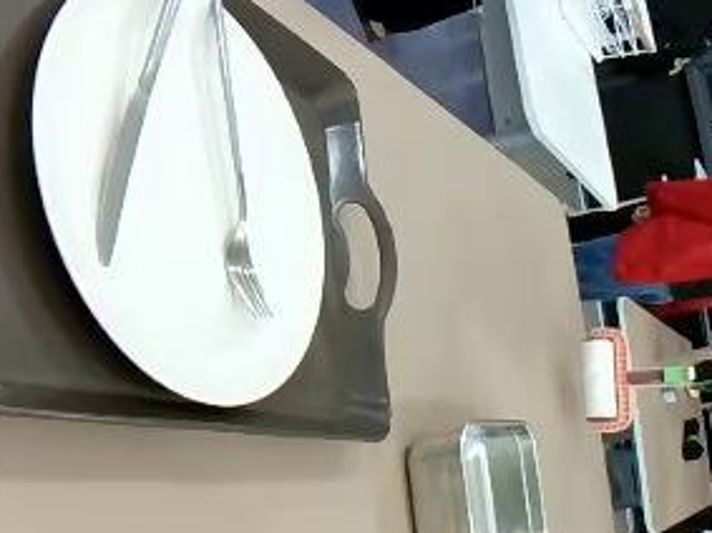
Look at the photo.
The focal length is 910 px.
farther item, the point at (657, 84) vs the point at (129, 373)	the point at (657, 84)
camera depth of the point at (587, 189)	63.8 inches
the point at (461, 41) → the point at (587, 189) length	77.3 inches
